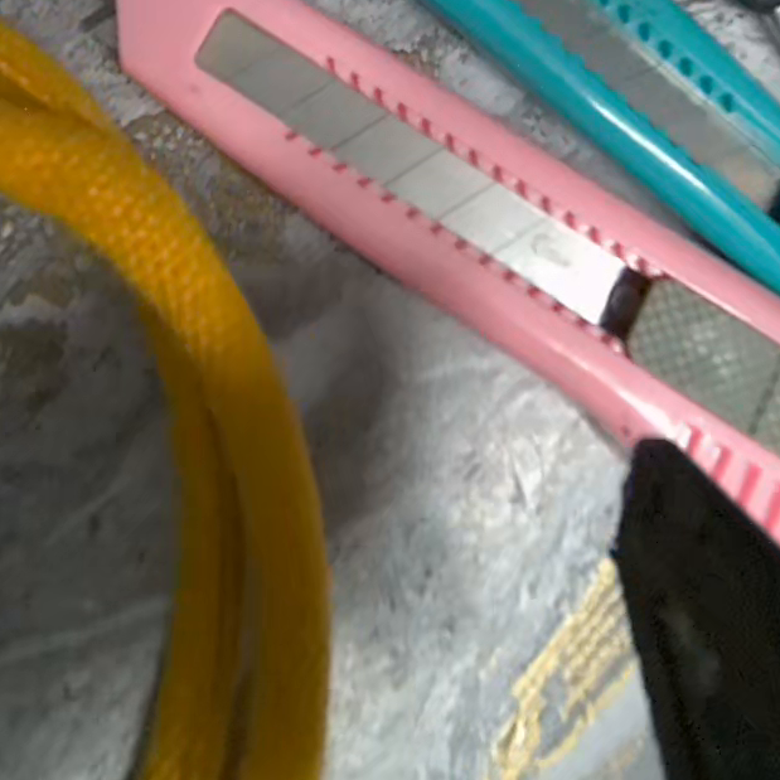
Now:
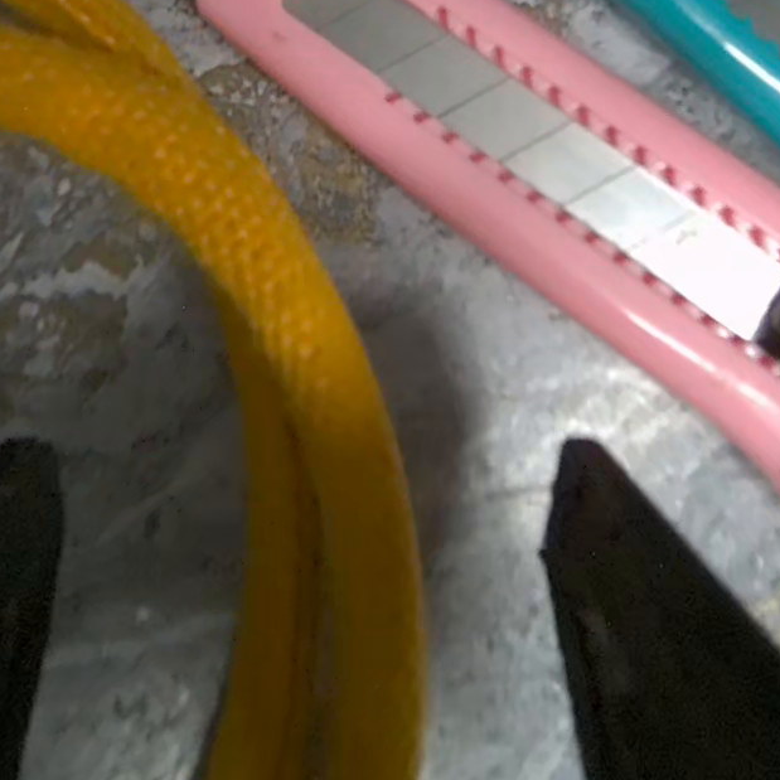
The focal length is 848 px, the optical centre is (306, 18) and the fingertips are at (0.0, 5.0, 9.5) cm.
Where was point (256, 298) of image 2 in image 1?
[177, 307]
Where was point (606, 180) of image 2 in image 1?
[472, 196]
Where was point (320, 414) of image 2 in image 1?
[234, 404]
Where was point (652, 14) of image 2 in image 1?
[506, 55]
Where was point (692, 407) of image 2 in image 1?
[550, 383]
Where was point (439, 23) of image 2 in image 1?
[328, 70]
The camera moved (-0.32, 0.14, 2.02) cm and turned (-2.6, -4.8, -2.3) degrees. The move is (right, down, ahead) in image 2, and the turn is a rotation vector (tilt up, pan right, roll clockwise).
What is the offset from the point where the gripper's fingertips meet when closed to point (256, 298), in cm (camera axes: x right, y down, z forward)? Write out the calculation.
Same point in image 1: (177, 307)
Lens distortion: small, but non-square pixels can throw off triangulation
Depth: about 9.3 cm
Right of the camera: about -0.6 cm
Down from the camera: about 2.9 cm
Offset = (right, down, depth) - fingertips = (-0.6, 2.9, 9.3) - (0.0, 5.0, 9.5) = (-0.6, -2.1, -0.2) cm
Would the fingertips close on that exact spot? no
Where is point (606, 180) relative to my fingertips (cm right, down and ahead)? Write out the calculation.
Same point in image 1: (472, 196)
Lens distortion: small
Without the rotation = (472, 196) rotated by (2.6, 4.8, 2.3) degrees = (539, 167)
Disparity in x = 539 - 606 = -67 px
Pixels from centre = 539 - 306 = 233 px
Depth = (focal length * move right - pixels from centre * move ahead) / disparity = (848 * (-0.32) - 233 * 2.02) / (-67) = (-271.36 - 470.66) / (-67) = -742.02 / (-67) = 11.1 cm
Right of the camera = (x - centre x) * depth / focal length = (606 - 306) * 11.1 / 848 = 3.9 cm
Down from the camera = (y - centre y) * depth / focal length = (180 - 18) * 11.1 / 848 = 2.1 cm
Offset = (right, down, depth) - fingertips = (3.9, 2.1, 11.1) - (0.0, 5.0, 9.5) = (3.9, -2.9, 1.6) cm
Would the fingertips close on that exact spot? no
